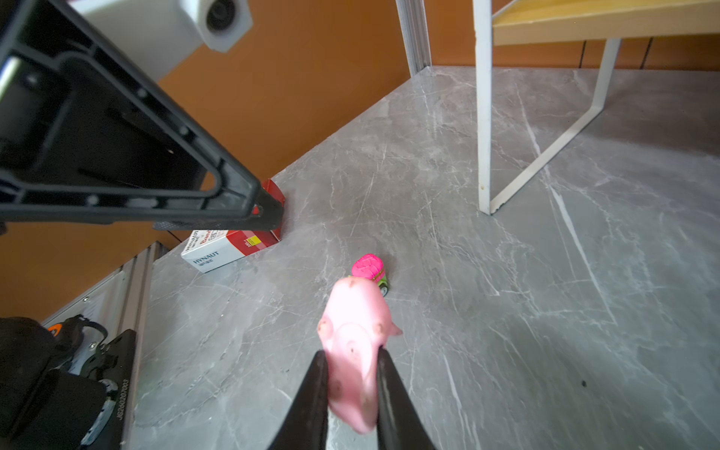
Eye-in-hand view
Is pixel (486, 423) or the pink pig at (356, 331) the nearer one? the pink pig at (356, 331)
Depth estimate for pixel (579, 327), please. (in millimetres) ~177 millimetres
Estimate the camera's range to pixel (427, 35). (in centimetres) ~60.6 centimetres
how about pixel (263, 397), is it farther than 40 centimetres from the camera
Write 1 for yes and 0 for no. 0
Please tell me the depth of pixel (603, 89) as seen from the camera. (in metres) ~0.290 metres
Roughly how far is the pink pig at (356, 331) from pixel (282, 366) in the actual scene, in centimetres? ~19.2 centimetres
